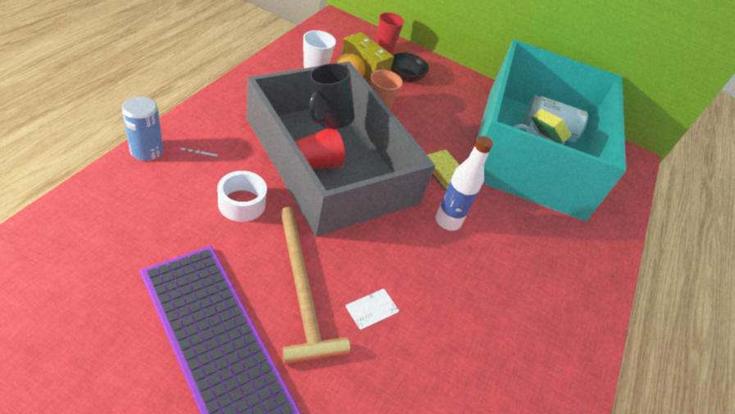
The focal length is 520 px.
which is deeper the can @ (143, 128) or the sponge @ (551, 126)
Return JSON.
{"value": "sponge"}

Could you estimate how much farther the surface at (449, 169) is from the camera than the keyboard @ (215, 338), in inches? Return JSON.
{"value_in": 14}

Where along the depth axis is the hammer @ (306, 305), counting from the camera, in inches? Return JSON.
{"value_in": 36}

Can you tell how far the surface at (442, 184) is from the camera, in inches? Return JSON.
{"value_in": 48}

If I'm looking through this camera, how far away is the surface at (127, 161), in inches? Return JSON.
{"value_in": 43}

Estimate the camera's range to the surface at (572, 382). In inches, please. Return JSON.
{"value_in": 37}

